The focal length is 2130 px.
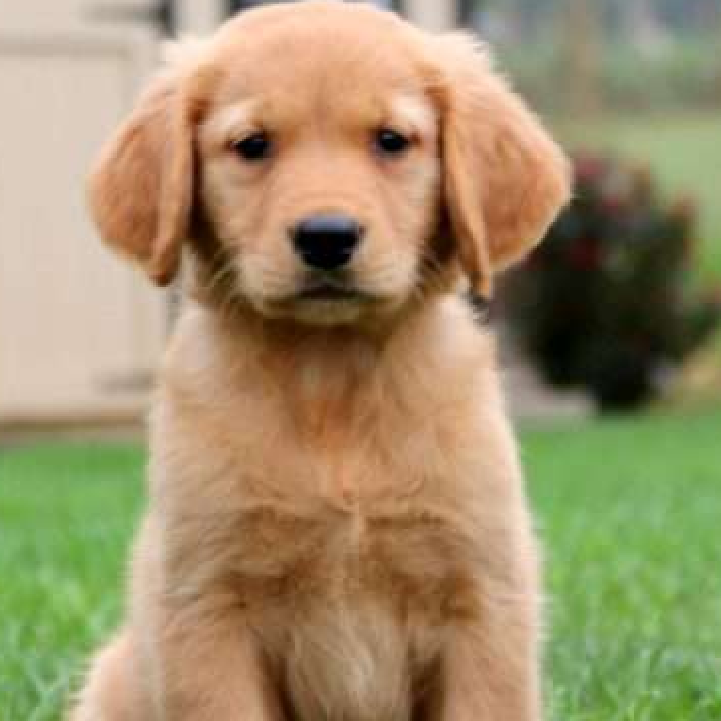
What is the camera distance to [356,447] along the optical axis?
251cm

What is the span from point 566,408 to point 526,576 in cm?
1154

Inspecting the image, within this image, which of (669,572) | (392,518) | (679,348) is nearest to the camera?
(392,518)

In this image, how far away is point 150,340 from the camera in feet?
35.0

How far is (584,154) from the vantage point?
1400cm

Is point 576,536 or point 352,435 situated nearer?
point 352,435

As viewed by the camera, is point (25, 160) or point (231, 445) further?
point (25, 160)

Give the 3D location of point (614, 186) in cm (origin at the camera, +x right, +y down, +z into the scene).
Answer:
(160, -109, 1346)

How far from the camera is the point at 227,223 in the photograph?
2.66 m

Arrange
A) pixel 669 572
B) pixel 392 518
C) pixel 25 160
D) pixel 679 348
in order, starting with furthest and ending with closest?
pixel 679 348 → pixel 25 160 → pixel 669 572 → pixel 392 518

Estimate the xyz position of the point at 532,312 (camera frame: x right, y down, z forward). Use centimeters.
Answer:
(109, -31, 1357)

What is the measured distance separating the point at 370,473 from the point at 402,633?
0.20m

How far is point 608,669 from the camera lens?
12.1 ft

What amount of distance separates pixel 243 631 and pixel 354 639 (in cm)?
13

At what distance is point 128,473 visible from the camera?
27.2 feet

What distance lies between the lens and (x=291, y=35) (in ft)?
8.59

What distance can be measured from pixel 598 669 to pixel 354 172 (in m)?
1.42

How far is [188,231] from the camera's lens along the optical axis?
2.75 m

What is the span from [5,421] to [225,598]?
802cm

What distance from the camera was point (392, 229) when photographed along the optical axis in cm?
259

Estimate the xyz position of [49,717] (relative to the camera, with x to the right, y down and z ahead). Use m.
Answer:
(-0.49, 0.56, 3.33)

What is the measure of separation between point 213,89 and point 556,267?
426 inches

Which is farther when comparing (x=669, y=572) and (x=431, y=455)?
(x=669, y=572)
